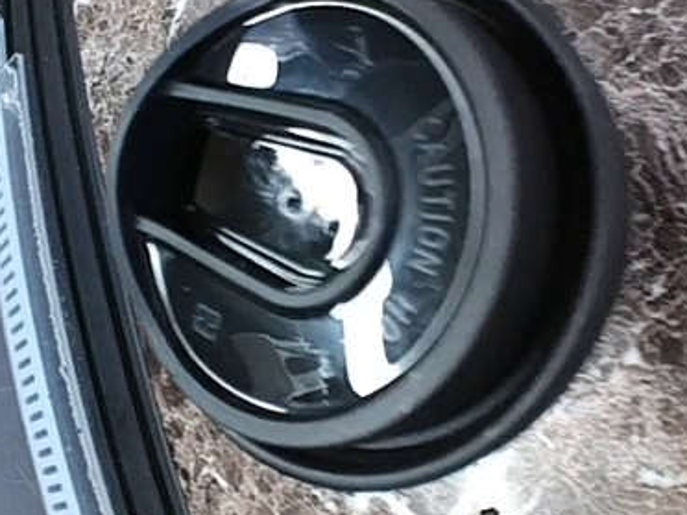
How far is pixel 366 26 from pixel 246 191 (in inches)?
1.20

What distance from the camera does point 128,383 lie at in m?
0.29

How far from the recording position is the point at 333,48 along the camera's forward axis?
0.08 meters

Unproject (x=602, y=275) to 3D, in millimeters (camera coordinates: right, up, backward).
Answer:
(33, -3, -77)

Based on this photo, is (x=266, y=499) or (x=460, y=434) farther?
(x=266, y=499)

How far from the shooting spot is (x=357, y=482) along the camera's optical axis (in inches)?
3.53

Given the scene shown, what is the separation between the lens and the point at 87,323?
1.009 feet

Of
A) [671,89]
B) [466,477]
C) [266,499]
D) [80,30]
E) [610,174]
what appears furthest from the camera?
[80,30]

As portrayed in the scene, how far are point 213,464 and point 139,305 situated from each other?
0.18 metres

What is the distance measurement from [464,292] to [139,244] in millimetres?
56

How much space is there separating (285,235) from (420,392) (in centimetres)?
3.0

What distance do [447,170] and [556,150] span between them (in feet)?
0.05

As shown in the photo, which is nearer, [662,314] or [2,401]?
[662,314]

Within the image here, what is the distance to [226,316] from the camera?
9.3cm

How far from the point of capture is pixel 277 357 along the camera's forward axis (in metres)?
0.09

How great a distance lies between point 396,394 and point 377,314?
0.034 feet

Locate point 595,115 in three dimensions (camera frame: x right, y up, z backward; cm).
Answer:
(3.4, 1.9, -7.8)

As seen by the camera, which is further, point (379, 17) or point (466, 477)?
point (466, 477)

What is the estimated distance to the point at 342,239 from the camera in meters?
0.08

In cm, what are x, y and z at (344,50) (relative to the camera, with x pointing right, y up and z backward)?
(0.0, 2.8, -8.3)

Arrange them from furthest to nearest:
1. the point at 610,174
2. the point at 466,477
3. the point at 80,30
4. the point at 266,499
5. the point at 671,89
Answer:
the point at 80,30
the point at 266,499
the point at 466,477
the point at 671,89
the point at 610,174

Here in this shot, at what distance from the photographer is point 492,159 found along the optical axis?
0.233 ft

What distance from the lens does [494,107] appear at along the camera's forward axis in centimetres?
7.2
